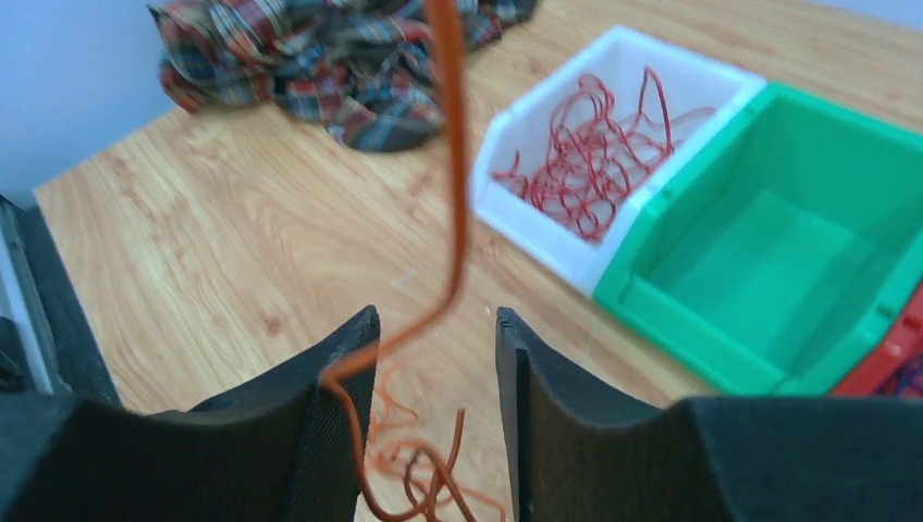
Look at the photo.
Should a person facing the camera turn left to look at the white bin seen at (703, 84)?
yes

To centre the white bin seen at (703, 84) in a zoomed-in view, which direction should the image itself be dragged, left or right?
left

